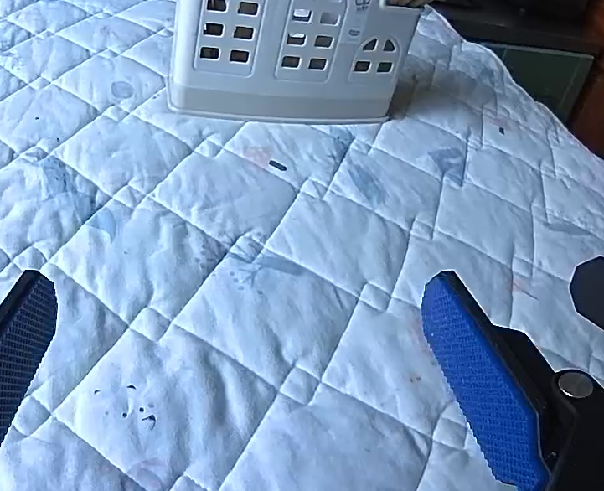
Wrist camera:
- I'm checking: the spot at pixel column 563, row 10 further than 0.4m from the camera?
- Yes
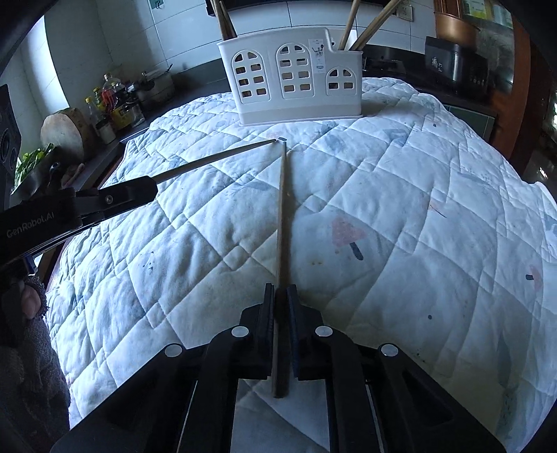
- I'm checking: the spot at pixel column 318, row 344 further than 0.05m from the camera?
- Yes
